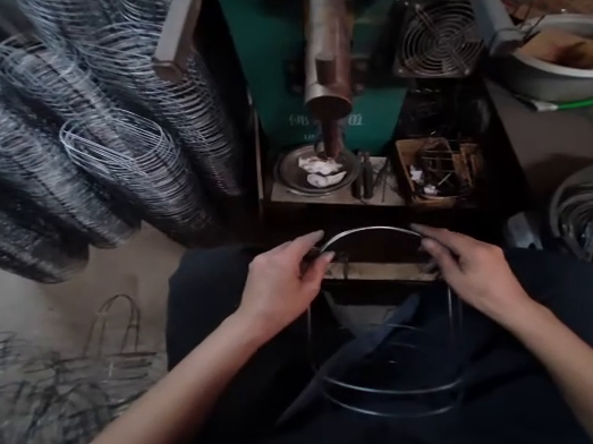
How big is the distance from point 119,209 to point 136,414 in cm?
83.6

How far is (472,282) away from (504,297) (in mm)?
32

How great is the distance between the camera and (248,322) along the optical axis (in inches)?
13.89

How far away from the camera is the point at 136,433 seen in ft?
1.074

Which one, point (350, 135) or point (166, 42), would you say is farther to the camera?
point (350, 135)

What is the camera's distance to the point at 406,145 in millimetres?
891

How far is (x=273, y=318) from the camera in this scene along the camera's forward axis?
35.7 centimetres

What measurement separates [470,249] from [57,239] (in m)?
1.100

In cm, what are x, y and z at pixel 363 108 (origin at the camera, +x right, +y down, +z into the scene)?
(16.3, -36.3, 81.0)

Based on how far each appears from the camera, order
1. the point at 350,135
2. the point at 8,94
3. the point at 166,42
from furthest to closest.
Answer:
the point at 350,135 > the point at 8,94 > the point at 166,42

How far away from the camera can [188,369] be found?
340mm

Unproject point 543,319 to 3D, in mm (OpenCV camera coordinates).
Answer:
(231, 119, 341)

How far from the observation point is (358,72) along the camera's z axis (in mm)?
641

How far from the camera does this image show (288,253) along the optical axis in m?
0.374

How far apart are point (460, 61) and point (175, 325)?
668 millimetres

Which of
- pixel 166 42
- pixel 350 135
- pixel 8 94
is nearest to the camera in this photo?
pixel 166 42

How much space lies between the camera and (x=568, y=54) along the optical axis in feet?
2.203

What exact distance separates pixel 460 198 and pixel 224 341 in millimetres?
705

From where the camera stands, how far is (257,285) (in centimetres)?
36.5

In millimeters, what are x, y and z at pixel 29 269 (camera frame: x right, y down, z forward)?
(-740, 166, 1079)

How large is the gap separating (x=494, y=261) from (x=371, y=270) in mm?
563
